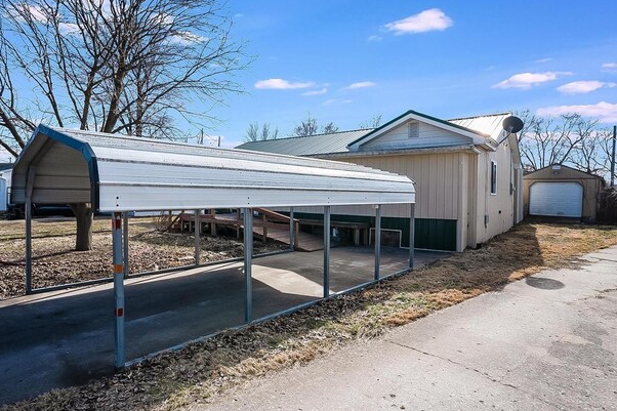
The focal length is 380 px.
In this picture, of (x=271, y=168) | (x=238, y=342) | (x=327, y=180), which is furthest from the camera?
(x=327, y=180)

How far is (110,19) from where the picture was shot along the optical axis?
10.3m

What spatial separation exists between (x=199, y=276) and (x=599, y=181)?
81.2 feet

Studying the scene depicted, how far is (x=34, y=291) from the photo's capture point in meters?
6.57

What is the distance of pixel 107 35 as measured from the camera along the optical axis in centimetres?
1031

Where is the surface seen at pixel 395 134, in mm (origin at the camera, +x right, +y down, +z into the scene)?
(3013, -2459, 13225)

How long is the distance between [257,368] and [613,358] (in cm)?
392

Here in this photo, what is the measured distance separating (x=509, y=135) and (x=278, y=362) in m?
15.3

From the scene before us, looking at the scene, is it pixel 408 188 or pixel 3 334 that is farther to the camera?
pixel 408 188

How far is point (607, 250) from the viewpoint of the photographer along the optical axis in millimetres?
12300

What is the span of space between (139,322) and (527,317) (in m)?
5.59

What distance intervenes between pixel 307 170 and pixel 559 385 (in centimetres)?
412

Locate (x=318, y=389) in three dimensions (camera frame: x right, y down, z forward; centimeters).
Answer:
(9, 167, 342)

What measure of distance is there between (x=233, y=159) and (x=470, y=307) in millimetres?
4345

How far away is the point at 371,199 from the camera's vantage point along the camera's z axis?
7.31 m

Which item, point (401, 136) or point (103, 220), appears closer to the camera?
point (401, 136)

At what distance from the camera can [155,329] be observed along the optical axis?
16.1ft

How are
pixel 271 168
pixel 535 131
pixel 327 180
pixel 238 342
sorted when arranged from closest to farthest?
pixel 238 342 < pixel 271 168 < pixel 327 180 < pixel 535 131

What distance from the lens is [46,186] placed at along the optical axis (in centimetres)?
666

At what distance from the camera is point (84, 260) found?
918 cm

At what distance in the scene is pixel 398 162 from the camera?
12320 mm

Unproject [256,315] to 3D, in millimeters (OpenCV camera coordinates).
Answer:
(-751, 1593, 5478)
